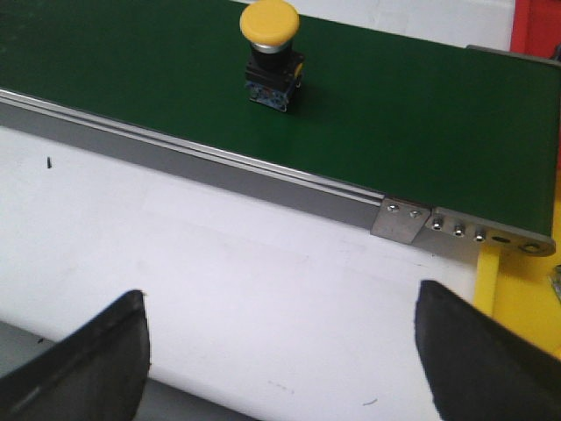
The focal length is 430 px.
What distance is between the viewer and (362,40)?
0.36m

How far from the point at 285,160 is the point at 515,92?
184 mm

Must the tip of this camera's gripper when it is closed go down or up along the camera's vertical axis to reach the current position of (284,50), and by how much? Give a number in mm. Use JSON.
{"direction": "up", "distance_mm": 131}

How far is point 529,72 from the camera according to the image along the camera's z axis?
33.9cm

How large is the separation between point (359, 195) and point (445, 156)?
0.07 m

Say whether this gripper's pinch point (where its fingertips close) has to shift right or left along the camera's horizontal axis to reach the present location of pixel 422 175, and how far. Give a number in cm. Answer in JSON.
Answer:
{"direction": "right", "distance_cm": 9.9}

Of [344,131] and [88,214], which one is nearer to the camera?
[344,131]

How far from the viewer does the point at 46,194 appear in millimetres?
390

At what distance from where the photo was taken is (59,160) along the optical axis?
40.6cm

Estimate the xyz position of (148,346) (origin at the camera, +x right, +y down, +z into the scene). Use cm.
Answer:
(-3.3, 3.7, 11.1)

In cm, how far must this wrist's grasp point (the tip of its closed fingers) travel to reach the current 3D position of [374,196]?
20.2

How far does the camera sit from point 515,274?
34.0cm

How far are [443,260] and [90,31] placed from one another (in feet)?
1.17

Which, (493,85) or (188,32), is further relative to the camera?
(188,32)

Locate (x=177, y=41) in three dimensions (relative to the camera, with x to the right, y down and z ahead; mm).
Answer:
(-85, -134, 368)

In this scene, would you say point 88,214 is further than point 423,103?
Yes

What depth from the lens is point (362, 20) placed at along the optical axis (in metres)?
0.47

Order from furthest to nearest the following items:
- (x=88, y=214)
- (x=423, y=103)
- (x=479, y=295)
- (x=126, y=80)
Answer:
1. (x=88, y=214)
2. (x=126, y=80)
3. (x=423, y=103)
4. (x=479, y=295)

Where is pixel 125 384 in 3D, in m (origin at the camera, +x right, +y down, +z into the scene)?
(-0.034, 0.041, 0.097)

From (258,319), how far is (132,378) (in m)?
0.24

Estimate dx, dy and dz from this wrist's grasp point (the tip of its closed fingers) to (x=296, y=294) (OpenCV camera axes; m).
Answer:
(0.012, 0.042, 0.225)

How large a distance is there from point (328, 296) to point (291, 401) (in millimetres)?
80

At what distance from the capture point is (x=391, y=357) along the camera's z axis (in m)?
0.32

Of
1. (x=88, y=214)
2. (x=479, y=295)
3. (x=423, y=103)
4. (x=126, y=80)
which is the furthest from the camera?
(x=88, y=214)

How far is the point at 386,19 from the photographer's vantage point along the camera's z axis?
0.47 m

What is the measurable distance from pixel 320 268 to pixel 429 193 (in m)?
0.11

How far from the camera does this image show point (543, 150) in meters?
0.31
